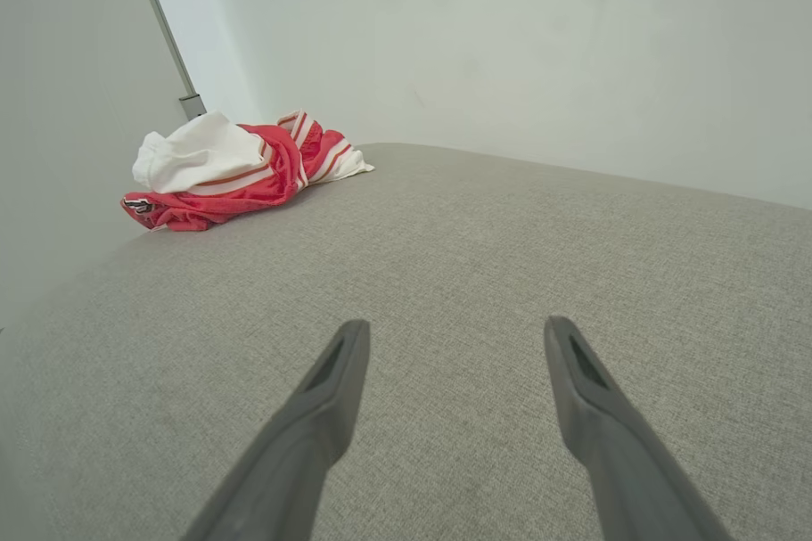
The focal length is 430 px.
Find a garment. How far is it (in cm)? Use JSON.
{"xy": [216, 173], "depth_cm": 39.3}
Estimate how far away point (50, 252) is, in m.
0.83
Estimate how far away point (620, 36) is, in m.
0.49
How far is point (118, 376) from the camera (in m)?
0.28
